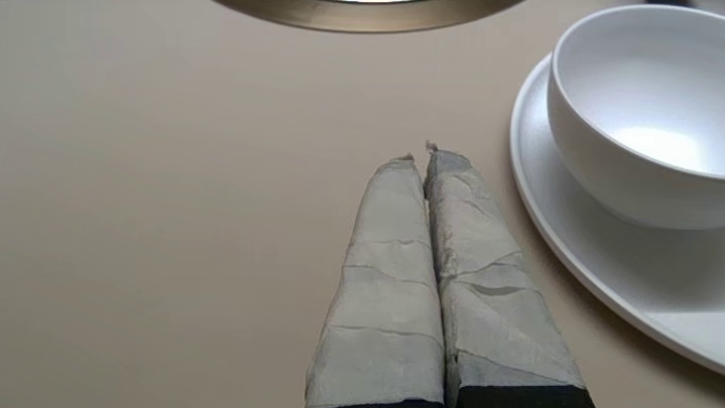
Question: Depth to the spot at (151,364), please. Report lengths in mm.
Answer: 267 mm

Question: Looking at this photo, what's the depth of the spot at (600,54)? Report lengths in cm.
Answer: 32.0 cm

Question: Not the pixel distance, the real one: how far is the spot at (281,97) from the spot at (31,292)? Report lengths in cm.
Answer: 16.7 cm

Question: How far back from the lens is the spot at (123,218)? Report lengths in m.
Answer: 0.317 m

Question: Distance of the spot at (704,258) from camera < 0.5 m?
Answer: yep

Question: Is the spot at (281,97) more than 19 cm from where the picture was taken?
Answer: yep

